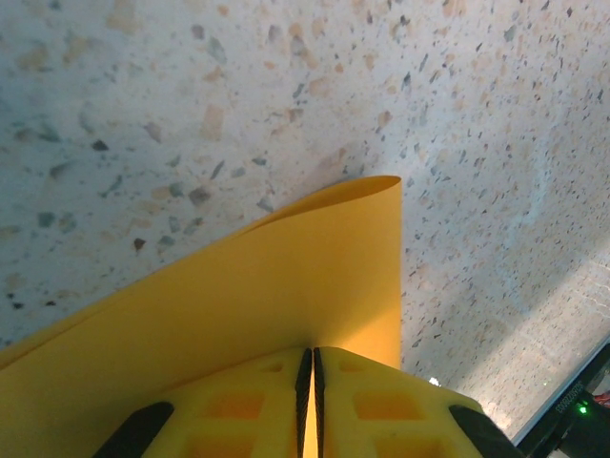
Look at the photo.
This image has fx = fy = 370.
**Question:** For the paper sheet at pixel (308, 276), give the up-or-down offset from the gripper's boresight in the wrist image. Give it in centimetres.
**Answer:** Estimate: 2.8 centimeters up.

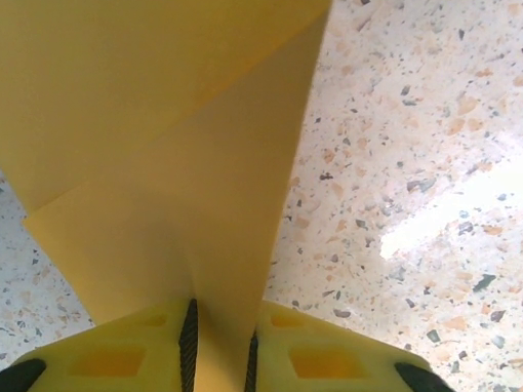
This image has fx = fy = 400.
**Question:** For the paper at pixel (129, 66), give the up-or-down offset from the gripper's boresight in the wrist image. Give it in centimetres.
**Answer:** Estimate: 5.2 centimeters up.

